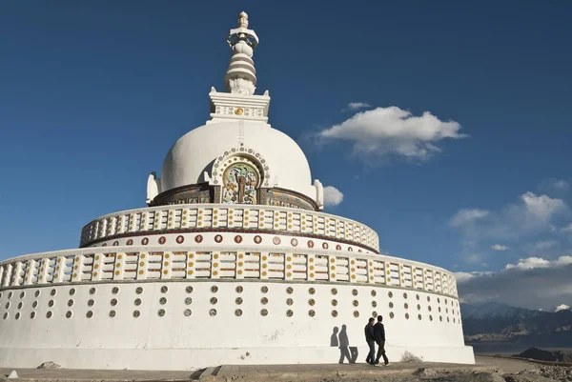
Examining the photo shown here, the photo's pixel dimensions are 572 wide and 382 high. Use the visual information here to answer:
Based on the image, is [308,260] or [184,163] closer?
[308,260]

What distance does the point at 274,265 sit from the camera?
1205cm

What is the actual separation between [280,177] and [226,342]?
31.5ft

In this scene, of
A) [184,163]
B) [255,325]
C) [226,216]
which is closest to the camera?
[255,325]

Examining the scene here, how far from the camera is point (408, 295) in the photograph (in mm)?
13250

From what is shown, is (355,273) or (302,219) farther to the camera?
(302,219)

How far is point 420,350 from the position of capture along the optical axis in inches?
484

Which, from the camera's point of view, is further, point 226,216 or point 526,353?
point 526,353

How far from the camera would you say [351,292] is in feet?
40.2

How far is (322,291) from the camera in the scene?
12.0 metres

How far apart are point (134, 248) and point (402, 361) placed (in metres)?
7.72

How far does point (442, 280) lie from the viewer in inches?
586

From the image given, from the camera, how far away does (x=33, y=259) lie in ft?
42.6

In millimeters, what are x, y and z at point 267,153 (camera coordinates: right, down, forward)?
(-836, -1672, 19797)

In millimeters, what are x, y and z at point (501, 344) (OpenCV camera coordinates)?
(39187, 27855, 79875)

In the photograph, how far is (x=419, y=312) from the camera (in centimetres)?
1327

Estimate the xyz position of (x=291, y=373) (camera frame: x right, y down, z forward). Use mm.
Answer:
(90, 3134, 7535)

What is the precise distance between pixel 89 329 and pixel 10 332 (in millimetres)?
2642

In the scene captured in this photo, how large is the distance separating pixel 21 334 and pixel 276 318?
6.92 metres

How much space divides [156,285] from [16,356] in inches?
155

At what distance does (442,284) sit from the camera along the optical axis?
1480 centimetres

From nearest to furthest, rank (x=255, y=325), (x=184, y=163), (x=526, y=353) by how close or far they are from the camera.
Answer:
(x=255, y=325)
(x=184, y=163)
(x=526, y=353)

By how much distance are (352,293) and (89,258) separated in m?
7.44
